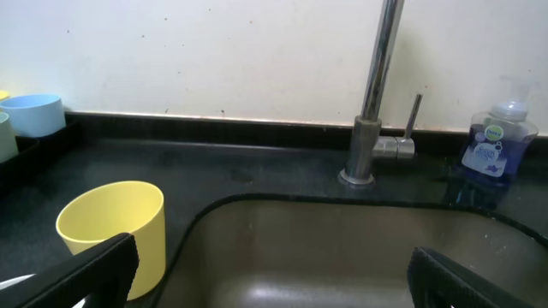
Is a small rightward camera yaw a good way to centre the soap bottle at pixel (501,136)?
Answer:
Yes.
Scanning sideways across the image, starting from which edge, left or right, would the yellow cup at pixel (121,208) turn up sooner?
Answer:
Left.
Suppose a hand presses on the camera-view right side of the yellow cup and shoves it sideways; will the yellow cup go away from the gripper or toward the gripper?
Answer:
Away from the gripper.
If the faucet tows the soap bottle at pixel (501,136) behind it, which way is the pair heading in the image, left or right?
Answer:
Left.
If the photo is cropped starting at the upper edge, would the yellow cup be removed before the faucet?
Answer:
No.
